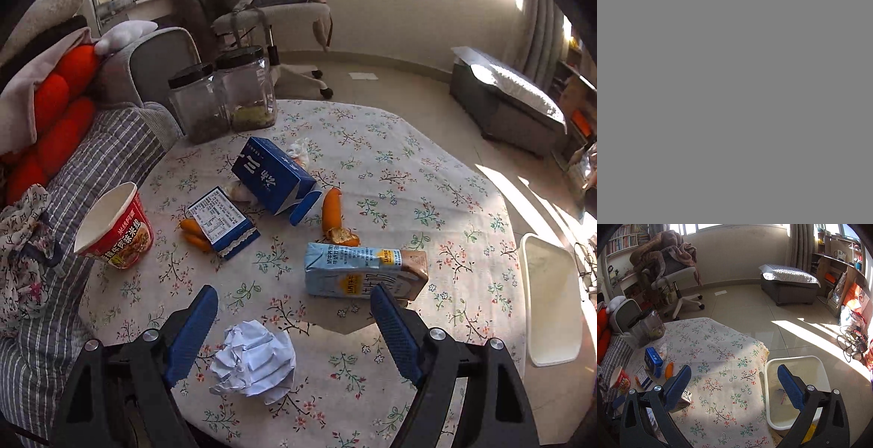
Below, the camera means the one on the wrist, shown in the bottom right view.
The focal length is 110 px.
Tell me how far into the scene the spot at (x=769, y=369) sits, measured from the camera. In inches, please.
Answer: 12.5 inches.
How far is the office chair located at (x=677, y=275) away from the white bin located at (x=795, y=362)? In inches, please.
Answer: 42.0 inches.
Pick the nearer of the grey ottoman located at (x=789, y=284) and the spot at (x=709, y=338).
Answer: The spot at (x=709, y=338).
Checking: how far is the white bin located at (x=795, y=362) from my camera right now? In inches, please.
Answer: 12.4 inches.
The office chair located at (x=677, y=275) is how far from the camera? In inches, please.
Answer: 29.6 inches.
